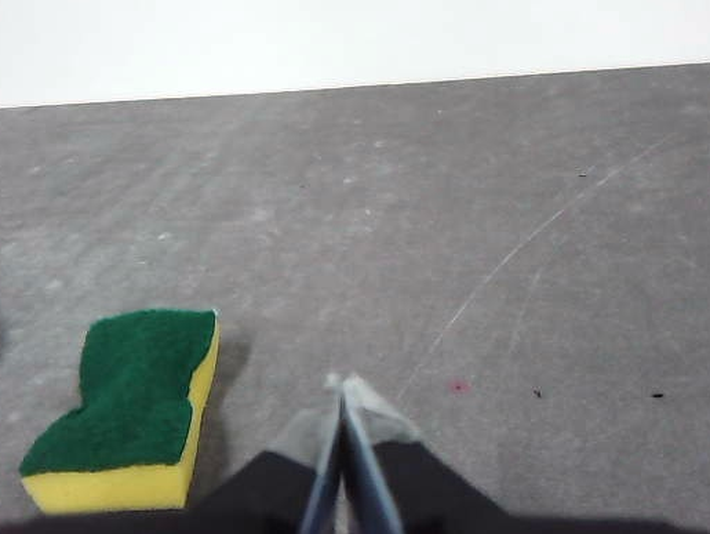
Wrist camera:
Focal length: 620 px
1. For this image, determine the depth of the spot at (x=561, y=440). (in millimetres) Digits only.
273
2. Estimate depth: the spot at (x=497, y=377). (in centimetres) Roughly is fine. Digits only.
31
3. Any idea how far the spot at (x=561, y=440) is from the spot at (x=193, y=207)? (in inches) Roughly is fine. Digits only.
14
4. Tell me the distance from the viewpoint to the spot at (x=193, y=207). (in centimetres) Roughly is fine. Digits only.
51
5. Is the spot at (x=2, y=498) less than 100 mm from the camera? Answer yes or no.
No.
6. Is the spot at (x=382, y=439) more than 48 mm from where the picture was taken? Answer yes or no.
Yes.
